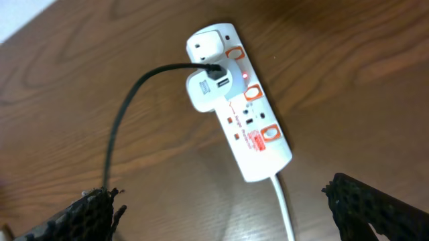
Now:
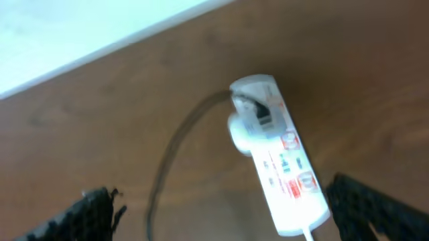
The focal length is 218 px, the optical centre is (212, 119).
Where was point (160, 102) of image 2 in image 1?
[120, 66]
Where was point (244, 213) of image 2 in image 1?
[219, 166]
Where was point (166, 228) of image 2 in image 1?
[153, 187]
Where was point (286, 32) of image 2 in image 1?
out of view
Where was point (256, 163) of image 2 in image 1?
[220, 120]
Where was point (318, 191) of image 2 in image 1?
[282, 140]
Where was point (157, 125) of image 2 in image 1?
[124, 92]
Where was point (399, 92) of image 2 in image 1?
[371, 20]
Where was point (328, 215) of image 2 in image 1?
[294, 159]
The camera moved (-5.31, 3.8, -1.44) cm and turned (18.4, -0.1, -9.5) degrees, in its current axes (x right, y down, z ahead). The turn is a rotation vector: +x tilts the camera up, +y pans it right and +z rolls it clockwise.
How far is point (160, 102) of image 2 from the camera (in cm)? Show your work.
Match in image 1: (120, 66)
Lens distortion: small
Without the rotation = (120, 66) rotated by (-18.4, 0.1, 9.5) degrees = (128, 123)
Disparity in x = 128 - 160 = -32 px
Pixels from centre = 128 - 212 = -84 px
Depth = (focal length × move right - pixels from centre × move ahead) / disparity = (218 × (-5.31) - (-84) × (-1.44)) / (-32) = (-1157.58 - 120.96) / (-32) = -1278.54 / (-32) = 40.0 cm
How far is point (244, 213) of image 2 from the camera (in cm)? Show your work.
Match in image 1: (219, 166)
Lens distortion: small
Without the rotation = (219, 166) rotated by (-18.4, 0.1, 9.5) degrees = (205, 248)
Disparity in x = 205 - 244 = -39 px
Pixels from centre = 205 - 212 = -7 px
Depth = (focal length × move right - pixels from centre × move ahead) / disparity = (218 × (-5.31) - (-7) × (-1.44)) / (-39) = (-1157.58 - 10.08) / (-39) = -1167.66 / (-39) = 29.9 cm
